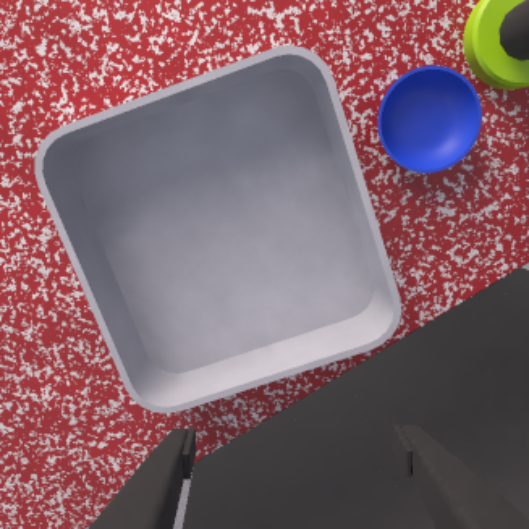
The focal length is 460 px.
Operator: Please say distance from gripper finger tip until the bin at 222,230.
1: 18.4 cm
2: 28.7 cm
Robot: 2
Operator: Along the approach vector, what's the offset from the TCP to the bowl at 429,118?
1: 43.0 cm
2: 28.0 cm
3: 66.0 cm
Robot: 2
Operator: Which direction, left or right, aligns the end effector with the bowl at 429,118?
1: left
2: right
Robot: 2
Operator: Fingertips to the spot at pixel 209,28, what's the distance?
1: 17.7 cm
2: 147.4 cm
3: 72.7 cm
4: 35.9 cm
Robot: 4
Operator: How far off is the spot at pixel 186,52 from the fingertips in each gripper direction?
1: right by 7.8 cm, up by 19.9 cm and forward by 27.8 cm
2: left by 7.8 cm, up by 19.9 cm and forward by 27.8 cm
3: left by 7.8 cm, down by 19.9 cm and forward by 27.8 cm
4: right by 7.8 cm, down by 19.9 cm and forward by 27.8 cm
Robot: 2
